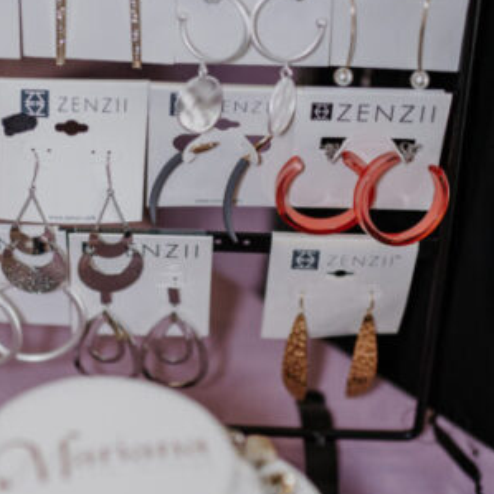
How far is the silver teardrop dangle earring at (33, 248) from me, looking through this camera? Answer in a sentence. In this image, the depth of the silver teardrop dangle earring at (33, 248) is roughly 66.5 centimeters.
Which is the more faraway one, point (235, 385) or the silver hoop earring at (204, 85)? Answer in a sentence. Seen from the camera, of point (235, 385) and the silver hoop earring at (204, 85) the further one is point (235, 385).
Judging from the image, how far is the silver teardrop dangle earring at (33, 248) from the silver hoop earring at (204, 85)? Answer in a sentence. A string stretched from the silver teardrop dangle earring at (33, 248) to the silver hoop earring at (204, 85) would measure 10.0 centimeters.
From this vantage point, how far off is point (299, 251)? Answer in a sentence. The z-distance from the camera to point (299, 251) is 67.2 centimeters.
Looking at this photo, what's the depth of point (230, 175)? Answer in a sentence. Along the camera's viewing axis, point (230, 175) is 65.7 centimeters out.
